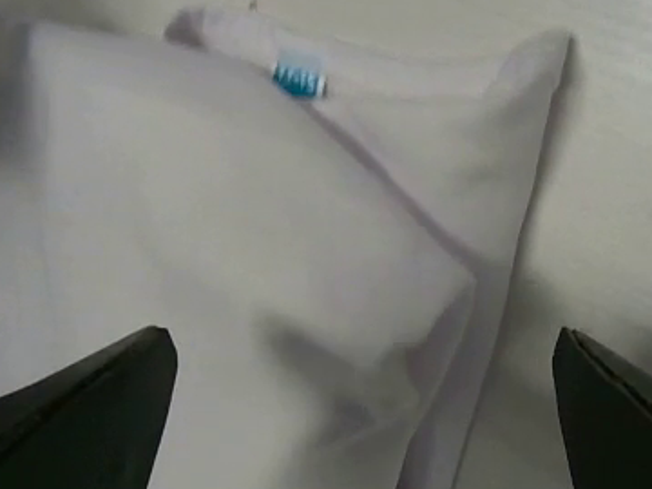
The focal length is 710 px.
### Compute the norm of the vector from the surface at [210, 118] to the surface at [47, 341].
119 millimetres

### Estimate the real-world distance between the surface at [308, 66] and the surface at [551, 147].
88 millimetres

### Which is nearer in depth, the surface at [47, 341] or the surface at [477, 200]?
the surface at [477, 200]

